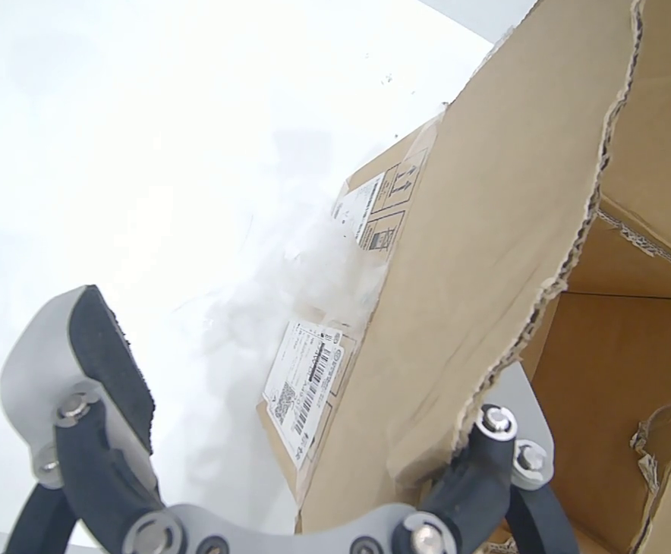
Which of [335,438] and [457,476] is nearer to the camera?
[457,476]

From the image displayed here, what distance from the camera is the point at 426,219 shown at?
16.2 cm

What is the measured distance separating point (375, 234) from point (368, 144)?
0.555 ft

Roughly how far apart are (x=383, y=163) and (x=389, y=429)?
0.200 metres

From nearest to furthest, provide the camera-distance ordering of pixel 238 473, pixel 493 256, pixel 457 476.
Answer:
pixel 457 476 → pixel 493 256 → pixel 238 473

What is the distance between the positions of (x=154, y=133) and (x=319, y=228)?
0.540 ft

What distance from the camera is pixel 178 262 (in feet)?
0.992

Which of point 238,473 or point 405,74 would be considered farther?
point 405,74

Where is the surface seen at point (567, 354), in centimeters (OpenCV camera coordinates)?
(25.2, 8.4, 41.2)

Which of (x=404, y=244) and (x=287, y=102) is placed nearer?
(x=404, y=244)

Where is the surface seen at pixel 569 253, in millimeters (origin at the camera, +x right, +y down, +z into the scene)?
(50, -5, 82)

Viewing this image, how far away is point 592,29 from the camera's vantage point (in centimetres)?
10.1

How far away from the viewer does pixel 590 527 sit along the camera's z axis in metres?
0.316

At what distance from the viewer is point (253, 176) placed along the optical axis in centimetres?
32.5

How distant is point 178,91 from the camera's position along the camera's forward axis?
0.993ft

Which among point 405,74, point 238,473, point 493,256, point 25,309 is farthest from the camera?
point 405,74

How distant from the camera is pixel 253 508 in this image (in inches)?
12.73

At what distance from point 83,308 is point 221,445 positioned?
271 mm

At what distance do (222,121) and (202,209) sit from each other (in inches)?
3.14

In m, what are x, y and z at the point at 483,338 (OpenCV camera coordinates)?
(0.036, 0.015, 0.092)

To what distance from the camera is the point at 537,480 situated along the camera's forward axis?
0.260ft

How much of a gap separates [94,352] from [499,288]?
0.338 ft

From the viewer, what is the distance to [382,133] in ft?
1.207
